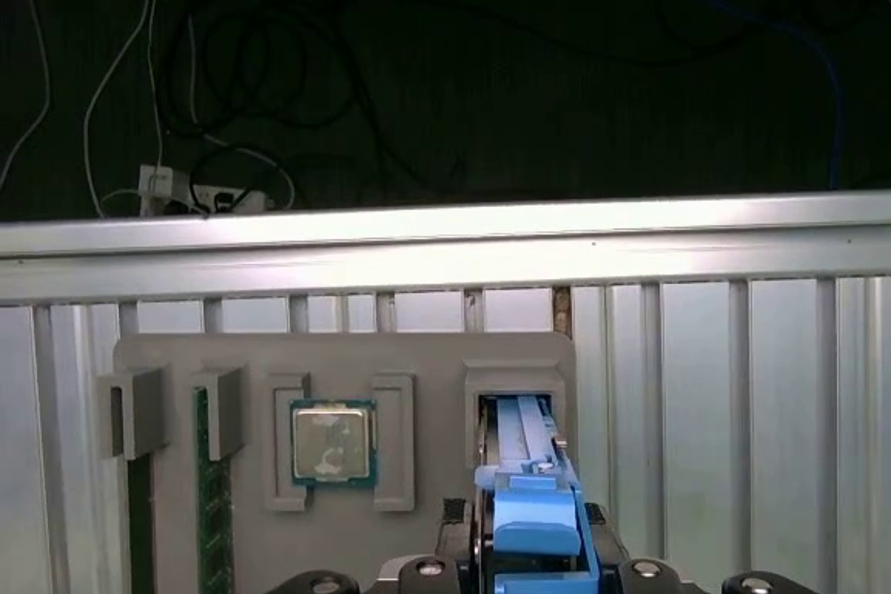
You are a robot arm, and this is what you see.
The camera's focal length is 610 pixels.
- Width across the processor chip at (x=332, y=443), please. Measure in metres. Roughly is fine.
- Roughly 0.04 m.
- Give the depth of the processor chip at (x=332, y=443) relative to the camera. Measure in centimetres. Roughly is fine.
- Depth: 26 cm.
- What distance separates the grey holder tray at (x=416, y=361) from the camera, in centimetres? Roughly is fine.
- Roughly 27 cm from the viewpoint.
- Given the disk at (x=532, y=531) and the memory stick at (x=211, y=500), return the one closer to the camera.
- The disk is nearer the lens.
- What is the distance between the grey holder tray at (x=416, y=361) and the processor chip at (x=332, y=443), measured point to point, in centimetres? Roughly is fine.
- 5 cm
